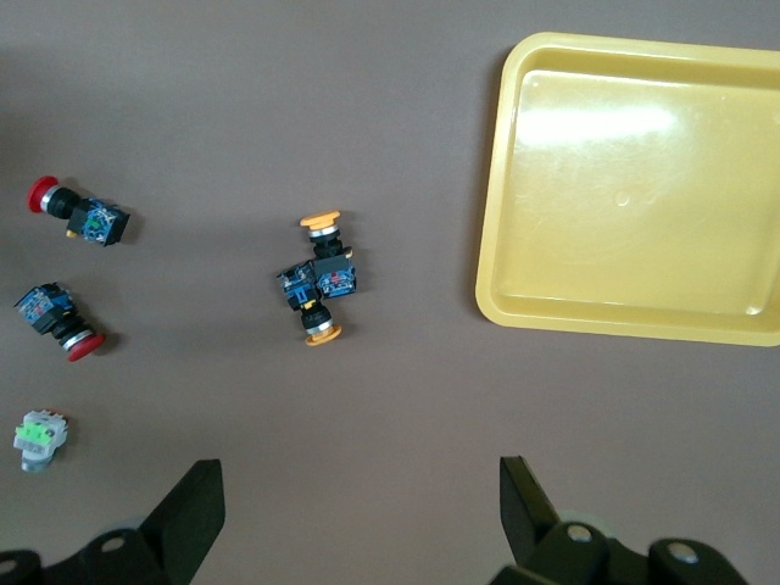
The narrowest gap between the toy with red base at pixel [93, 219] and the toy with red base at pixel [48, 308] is 59 millimeters.
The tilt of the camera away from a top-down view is 14 degrees.
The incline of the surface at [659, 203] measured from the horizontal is 0 degrees.
